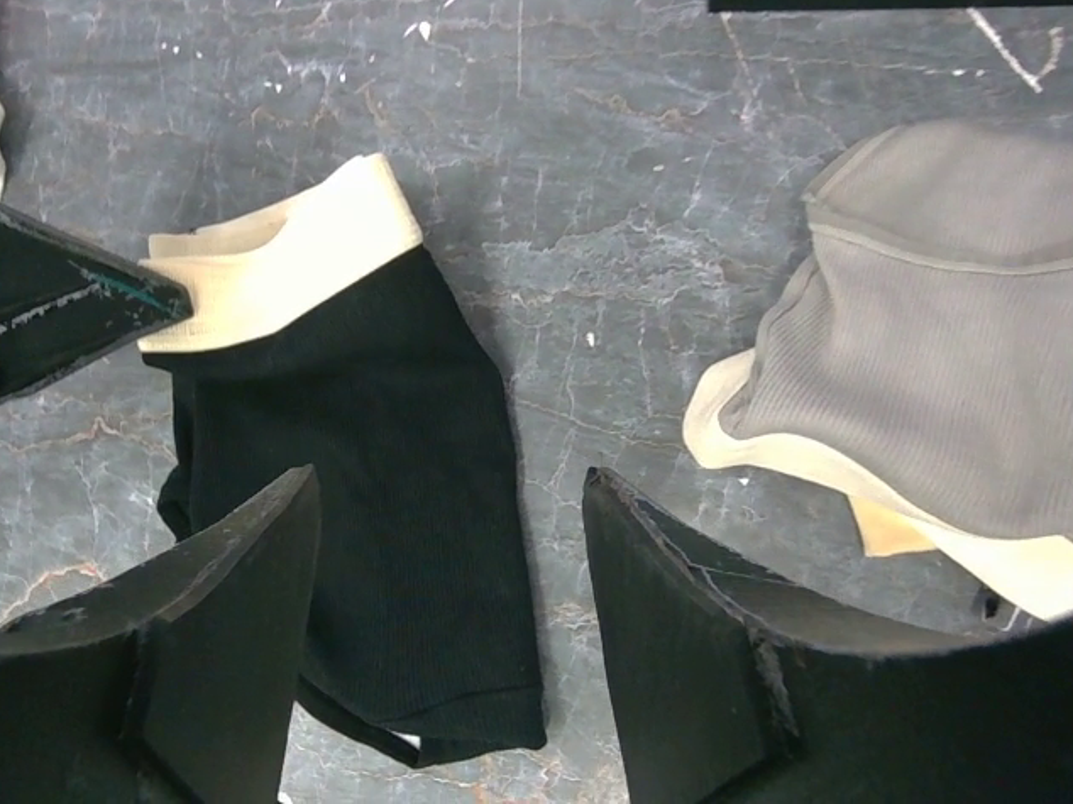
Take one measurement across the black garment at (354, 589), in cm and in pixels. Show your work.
Actual size ~ 17.6 cm
Opposite edges: (310, 311), (381, 751)
Size in pixels = sqrt((381 - 310)**2 + (751 - 311)**2) = 446 px
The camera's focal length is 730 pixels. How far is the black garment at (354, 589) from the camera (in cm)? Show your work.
Distance from the camera = focal length * actual size / size in pixels = 730 * 17.6 / 446 = 28.8 cm
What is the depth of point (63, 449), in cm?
34.1
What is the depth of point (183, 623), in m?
0.076
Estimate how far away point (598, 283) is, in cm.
29.6
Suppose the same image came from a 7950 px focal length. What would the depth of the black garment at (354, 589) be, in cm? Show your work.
Distance from the camera = focal length * actual size / size in pixels = 7950 * 17.6 / 446 = 313.7 cm
